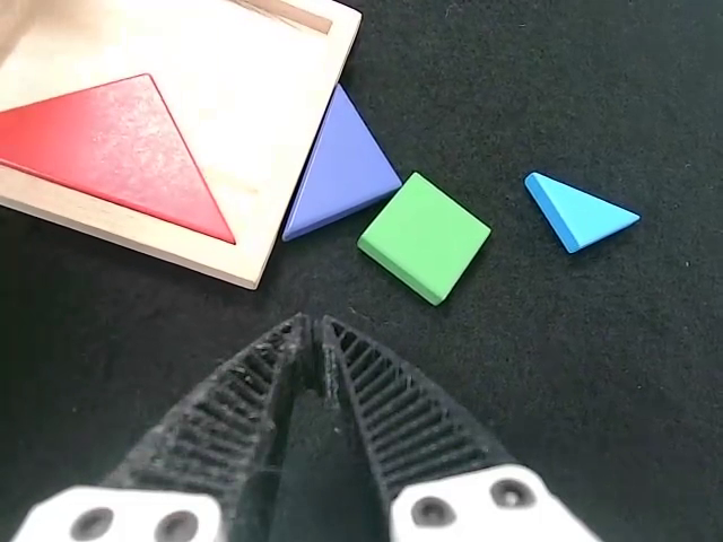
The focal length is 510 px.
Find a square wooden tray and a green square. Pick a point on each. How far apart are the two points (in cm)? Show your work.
Square wooden tray: pixel (244, 72), depth ≈ 19.2 cm
Green square: pixel (425, 239), depth ≈ 17.7 cm
Gap across the image ≈ 9.1 cm
Depth gap = 19.2 − 17.7 = 1.5 cm
Straight-line distance = √(gap across the image² + depth gap²) = √(9.1² + 1.5²) = 9.2 cm
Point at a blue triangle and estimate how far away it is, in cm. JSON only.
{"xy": [583, 219], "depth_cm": 19.7}
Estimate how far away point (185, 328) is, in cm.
15.8
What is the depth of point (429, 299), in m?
0.17
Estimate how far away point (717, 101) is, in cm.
24.8
